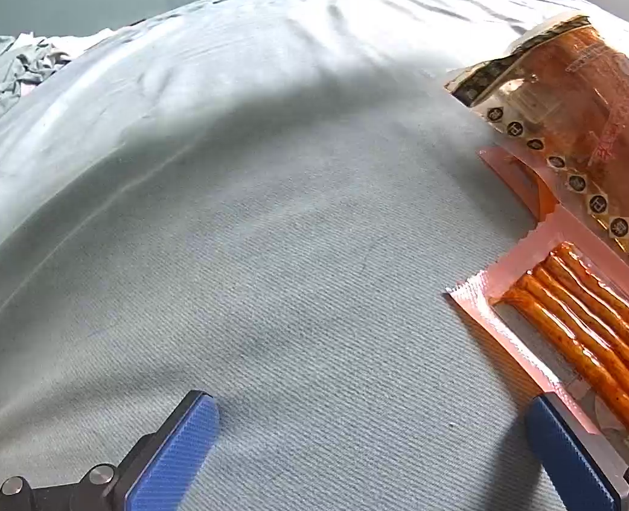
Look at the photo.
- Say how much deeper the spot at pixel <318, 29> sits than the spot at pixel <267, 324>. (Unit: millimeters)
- 229 mm
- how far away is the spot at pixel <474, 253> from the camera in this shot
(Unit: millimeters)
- 138 mm
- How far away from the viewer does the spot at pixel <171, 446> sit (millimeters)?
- 81 mm
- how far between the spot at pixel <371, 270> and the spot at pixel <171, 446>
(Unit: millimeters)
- 92 mm
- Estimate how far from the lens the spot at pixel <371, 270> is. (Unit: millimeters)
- 139 mm
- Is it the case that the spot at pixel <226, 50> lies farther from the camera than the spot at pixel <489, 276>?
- yep
